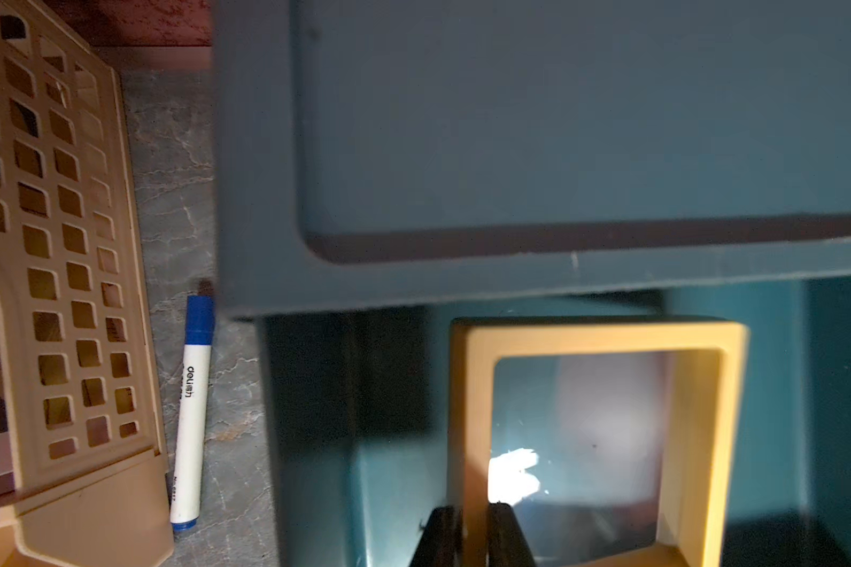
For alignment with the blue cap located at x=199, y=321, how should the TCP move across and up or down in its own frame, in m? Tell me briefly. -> Shift 0.184 metres to the left and 0.024 metres down.
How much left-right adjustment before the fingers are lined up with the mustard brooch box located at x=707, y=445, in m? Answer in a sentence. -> The off-center distance of the mustard brooch box located at x=707, y=445 from the gripper centerline is 0.075 metres to the right.
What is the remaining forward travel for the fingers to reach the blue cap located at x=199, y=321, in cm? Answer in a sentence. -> The blue cap located at x=199, y=321 lies ahead of the gripper tips, along the gripper axis, by 15.4 centimetres.
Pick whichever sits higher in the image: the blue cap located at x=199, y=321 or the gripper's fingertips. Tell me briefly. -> In the image, the blue cap located at x=199, y=321 appears higher than the gripper's fingertips.
